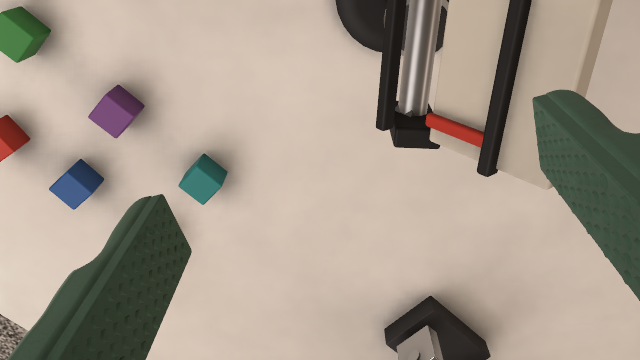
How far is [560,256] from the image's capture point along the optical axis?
609mm

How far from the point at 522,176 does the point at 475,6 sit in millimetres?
87

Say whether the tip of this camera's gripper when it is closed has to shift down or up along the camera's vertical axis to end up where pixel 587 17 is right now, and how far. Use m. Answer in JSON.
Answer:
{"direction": "up", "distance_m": 0.067}

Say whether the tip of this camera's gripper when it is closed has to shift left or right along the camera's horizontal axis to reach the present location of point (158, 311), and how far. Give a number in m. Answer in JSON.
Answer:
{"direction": "left", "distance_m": 0.049}

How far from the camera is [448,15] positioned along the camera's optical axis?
0.265 m

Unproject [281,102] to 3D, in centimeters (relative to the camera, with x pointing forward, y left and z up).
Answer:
(52.9, 4.0, 8.0)

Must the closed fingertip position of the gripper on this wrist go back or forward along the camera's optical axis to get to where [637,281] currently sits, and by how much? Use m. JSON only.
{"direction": "back", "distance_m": 0.055}

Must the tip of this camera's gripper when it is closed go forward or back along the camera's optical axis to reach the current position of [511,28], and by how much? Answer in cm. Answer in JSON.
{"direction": "forward", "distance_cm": 8.7}

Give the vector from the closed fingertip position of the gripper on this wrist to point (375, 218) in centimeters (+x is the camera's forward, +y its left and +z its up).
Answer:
(44.4, -5.6, -4.4)

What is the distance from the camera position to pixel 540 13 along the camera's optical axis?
0.745 feet

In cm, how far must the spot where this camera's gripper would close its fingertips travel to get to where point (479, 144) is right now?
14.1

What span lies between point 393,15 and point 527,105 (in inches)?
3.58

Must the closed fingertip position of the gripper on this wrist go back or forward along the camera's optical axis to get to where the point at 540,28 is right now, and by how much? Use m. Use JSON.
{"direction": "forward", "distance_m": 0.083}

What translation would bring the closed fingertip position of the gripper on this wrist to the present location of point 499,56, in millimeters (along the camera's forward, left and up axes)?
(96, -77, 59)

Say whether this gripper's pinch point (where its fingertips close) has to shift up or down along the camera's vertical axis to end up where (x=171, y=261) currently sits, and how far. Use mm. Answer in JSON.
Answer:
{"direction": "down", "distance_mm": 23}

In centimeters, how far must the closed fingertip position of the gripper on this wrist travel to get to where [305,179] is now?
42.4

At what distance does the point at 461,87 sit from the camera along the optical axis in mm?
270

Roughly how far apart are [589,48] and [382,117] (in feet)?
0.407

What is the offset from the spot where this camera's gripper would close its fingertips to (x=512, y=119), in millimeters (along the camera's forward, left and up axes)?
(106, -87, 30)

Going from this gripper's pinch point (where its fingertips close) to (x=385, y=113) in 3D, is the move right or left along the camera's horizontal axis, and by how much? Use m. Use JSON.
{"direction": "right", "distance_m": 0.032}
